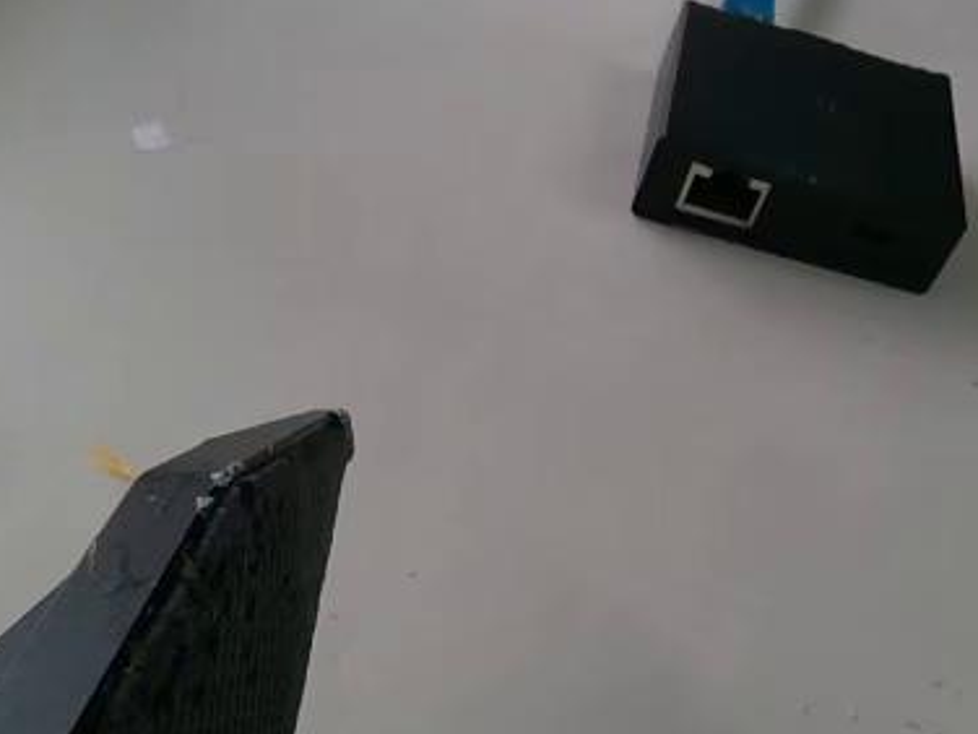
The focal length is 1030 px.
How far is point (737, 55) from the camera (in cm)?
21.0
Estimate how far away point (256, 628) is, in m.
0.076
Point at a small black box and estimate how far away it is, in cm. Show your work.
Location: (797, 147)
Endpoints: (654, 106), (960, 190)
Size in pixels = sqrt((960 - 654)**2 + (190 - 106)**2) = 317 px
True size ~ 6.3 cm
Distance from the camera = focal length * true size / size in pixels = 1030 * 6.3 / 317 = 20.5 cm
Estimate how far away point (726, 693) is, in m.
0.147
